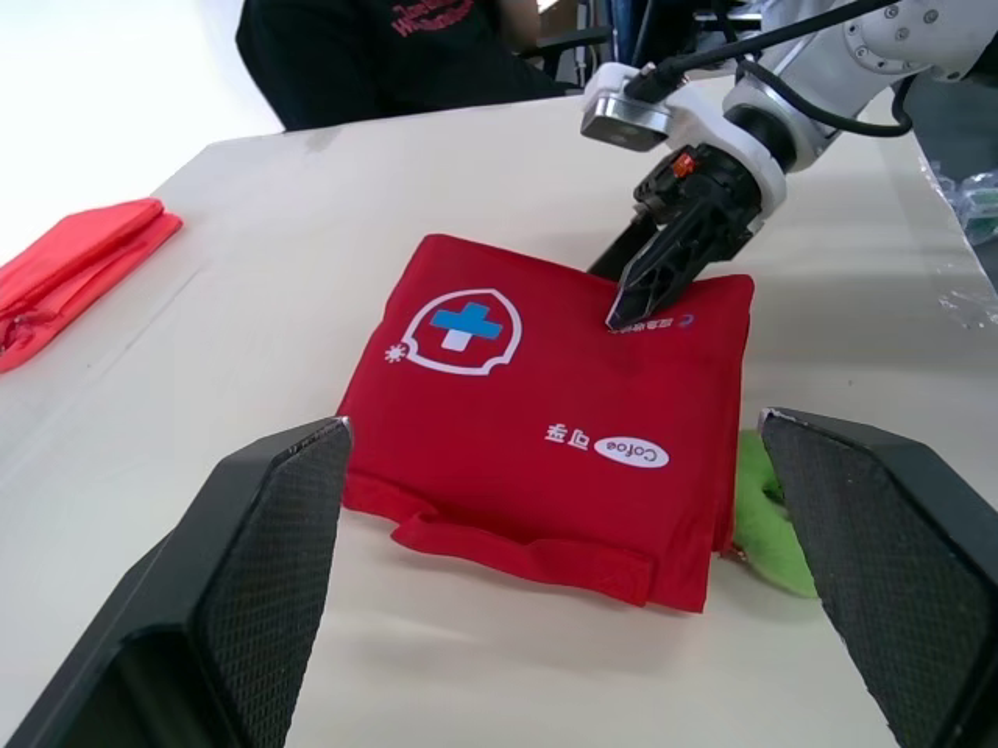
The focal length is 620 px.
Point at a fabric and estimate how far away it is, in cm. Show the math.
Position in the image: (538, 444)
Edges: (347, 394), (735, 446)
Span in the image = sqrt((735 - 347)^2 + (446 - 394)^2) = 391 px
Real span: about 17.0 cm
Distance = focal length * real span / span in the image = 620 * 17.0 / 391 = 27.0 cm
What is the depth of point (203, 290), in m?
0.51
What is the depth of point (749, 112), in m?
0.30
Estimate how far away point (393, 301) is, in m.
0.32
